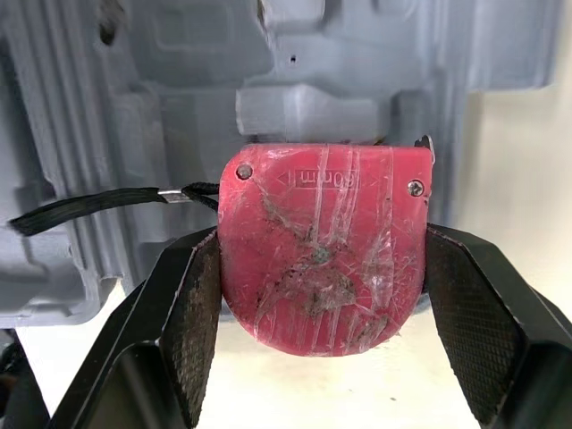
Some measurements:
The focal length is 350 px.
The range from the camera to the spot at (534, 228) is 0.122 metres.
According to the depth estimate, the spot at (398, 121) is 0.102 metres from the camera.
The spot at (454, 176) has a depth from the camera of 0.106 metres.
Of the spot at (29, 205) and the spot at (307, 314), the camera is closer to the spot at (307, 314).
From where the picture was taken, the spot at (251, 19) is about 0.099 metres away.
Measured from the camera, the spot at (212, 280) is 0.086 metres away.
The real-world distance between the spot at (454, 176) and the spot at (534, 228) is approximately 0.043 metres.
